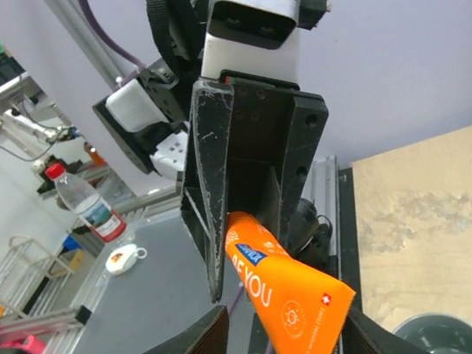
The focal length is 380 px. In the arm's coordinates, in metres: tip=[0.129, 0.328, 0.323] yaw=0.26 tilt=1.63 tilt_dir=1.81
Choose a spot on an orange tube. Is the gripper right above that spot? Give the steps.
Orange tube: at (301, 299)
Where the gripper would land: (286, 309)
Offset right in the image ≈ 0.008 m
Offset up in the image ≈ 0.000 m
Image right, in the arm's axes = (cos(yaw), sin(yaw)) = (cos(0.26), sin(0.26)) = (0.966, 0.257)
Image up, in the arm's axes = (-sin(yaw), cos(yaw)) = (-0.257, 0.966)
Move = offset right × image right + offset up × image up = 0.008 × (0.966, 0.257) + 0.000 × (-0.257, 0.966) = (0.008, 0.002) m
New position = tip + move = (0.129, 0.328) + (0.008, 0.002) = (0.137, 0.330) m
Length of the move = √(0.008² + 0.002²) = 0.008 m
Lined up (within 0.02 m)? 0.008 < 0.02, so yes
